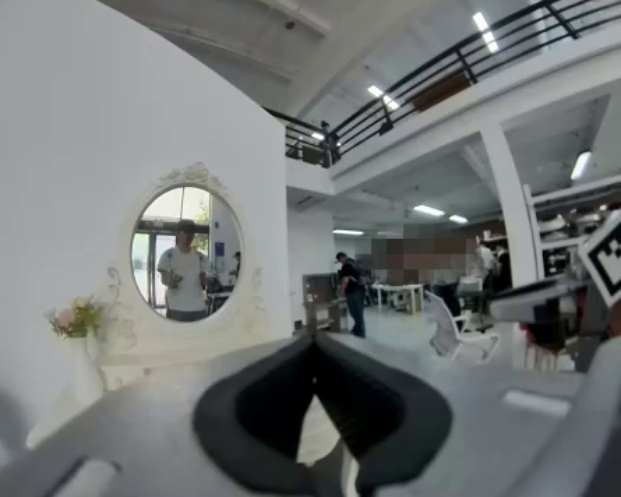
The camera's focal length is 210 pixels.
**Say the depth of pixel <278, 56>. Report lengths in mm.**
Pixel <278, 56> sits about 3722 mm away.

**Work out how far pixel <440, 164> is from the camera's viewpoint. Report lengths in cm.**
About 285.7 cm.

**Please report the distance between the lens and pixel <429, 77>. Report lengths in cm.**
Looks like 213.4 cm.

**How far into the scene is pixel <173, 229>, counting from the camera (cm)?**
It's roughly 78.8 cm from the lens.

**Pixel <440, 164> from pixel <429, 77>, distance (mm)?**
About 1306 mm apart.

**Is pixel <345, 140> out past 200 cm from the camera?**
Yes

